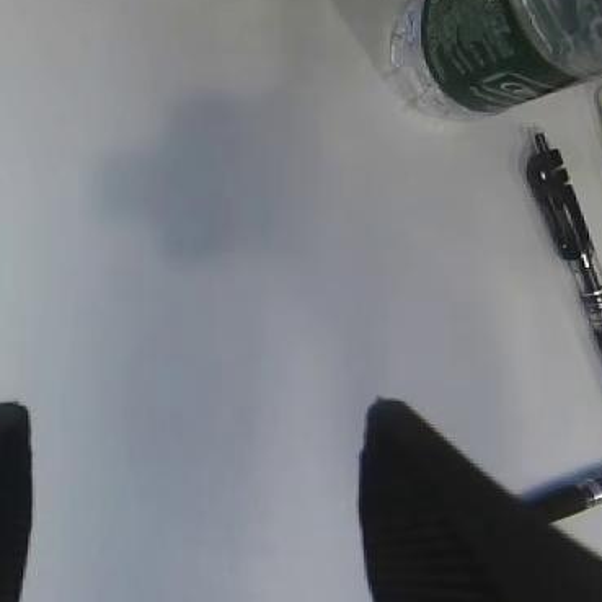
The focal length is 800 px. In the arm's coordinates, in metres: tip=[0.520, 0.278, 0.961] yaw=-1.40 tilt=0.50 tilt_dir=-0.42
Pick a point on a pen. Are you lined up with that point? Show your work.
Pen: pixel (547, 177)
Spot straight below the gripper: (45, 354)
Error right in the image ≈ 0.217 m
Error up in the image ≈ 0.074 m
Image right, in the arm's axes = (cos(yaw), sin(yaw)) = (cos(-1.40), sin(-1.40)) = (0.170, -0.985)
Image up, in the arm's axes = (-sin(yaw), cos(yaw)) = (0.985, 0.170)
Move = error right · image right + error up · image up = 0.217 · (0.170, -0.985) + 0.074 · (0.985, 0.170) = (0.110, -0.201) m
Target = tip + move = (0.520, 0.278) + (0.110, -0.201) = (0.630, 0.077) m
Distance to move = √(0.110² + (-0.201)²) = 0.229 m
Lined up (within 0.02 m)? 0.229 ≥ 0.02, so no
